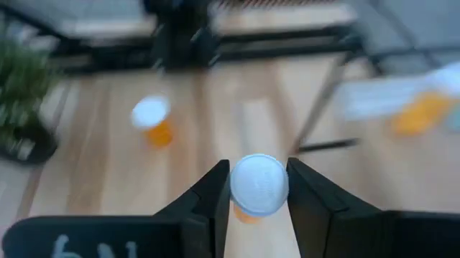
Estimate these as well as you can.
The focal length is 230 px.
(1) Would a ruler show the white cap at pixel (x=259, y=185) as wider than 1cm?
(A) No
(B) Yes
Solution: (B)
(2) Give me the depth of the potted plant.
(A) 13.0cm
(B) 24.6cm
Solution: (B)
